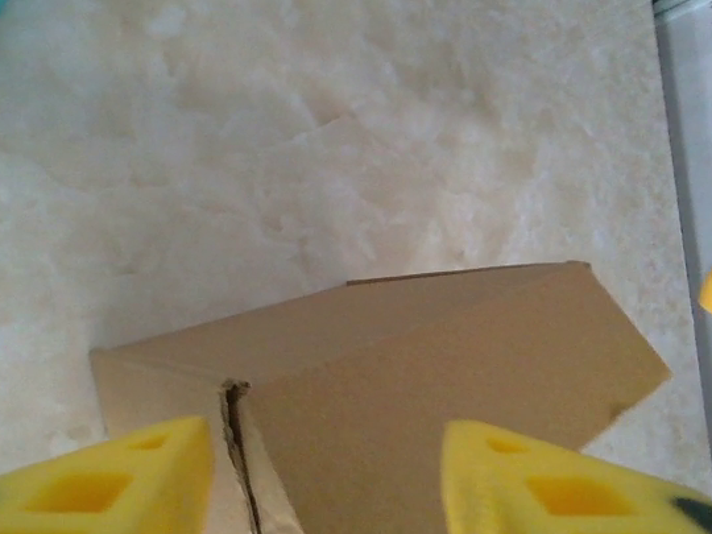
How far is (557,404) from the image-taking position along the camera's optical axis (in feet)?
0.531

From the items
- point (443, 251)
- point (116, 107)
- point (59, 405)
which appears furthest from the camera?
point (443, 251)

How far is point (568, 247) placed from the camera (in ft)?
1.565

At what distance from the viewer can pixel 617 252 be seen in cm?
52.9

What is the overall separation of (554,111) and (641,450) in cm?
33.2

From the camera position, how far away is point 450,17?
0.411m

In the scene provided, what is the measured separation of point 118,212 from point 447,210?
231mm

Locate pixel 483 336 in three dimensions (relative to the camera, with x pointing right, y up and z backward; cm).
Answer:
(3.8, -2.1, -15.8)

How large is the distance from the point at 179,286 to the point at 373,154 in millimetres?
159

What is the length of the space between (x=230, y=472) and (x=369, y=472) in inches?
1.34

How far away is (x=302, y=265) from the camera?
1.000 feet

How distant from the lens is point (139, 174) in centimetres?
25.1

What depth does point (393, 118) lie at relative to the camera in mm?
362

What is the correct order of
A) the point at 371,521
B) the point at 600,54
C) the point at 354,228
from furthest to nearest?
the point at 600,54 > the point at 354,228 > the point at 371,521

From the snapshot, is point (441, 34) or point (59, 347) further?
point (441, 34)

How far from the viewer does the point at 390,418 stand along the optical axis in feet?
0.427

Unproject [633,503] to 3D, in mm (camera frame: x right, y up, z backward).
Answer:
(34, -29, -66)

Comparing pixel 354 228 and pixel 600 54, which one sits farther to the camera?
pixel 600 54

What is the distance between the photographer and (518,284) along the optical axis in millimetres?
183

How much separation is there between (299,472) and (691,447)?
24.13 inches

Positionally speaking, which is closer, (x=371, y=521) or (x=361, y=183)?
(x=371, y=521)

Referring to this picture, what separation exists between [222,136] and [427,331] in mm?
186

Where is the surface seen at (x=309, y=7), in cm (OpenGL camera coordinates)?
(-3.0, 16.7, -32.7)
